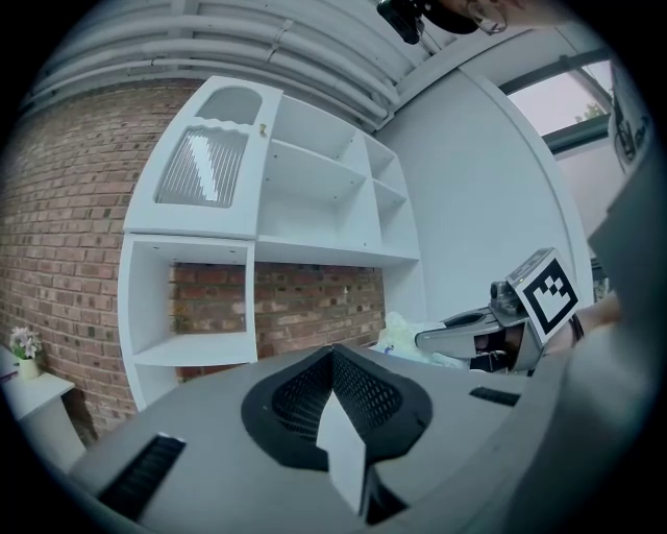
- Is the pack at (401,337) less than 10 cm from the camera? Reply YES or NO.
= NO
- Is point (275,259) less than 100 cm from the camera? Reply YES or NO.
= YES
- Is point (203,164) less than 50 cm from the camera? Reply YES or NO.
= YES
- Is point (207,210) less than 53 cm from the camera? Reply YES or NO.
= YES
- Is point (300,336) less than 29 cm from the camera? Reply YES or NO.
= NO
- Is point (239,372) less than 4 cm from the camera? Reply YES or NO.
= NO
